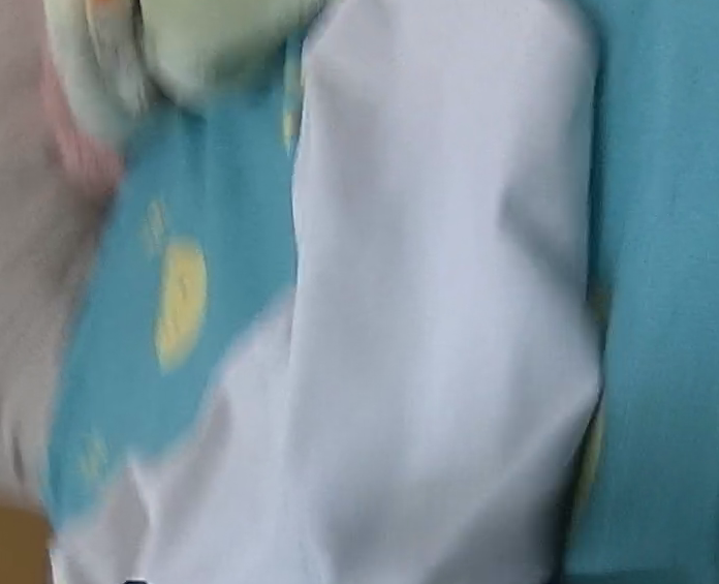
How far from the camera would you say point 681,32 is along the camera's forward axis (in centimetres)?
15.1

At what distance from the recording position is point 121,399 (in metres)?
0.56

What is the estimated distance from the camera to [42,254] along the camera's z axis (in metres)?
0.71

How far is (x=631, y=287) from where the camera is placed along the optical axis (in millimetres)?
153

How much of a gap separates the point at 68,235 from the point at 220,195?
344 mm

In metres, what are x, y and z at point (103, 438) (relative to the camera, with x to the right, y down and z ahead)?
(-0.206, 0.114, 0.586)

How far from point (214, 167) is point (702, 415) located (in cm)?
37.6

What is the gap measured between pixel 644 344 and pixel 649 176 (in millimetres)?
37

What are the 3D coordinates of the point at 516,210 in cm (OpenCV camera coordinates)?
(3.3, -1.8, 16.2)

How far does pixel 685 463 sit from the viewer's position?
13.1cm

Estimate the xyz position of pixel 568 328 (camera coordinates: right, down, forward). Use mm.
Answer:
(43, 7, 153)

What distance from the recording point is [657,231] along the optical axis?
0.15 m

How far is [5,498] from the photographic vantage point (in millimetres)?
812

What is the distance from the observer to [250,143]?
1.338ft

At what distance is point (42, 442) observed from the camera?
2.383ft
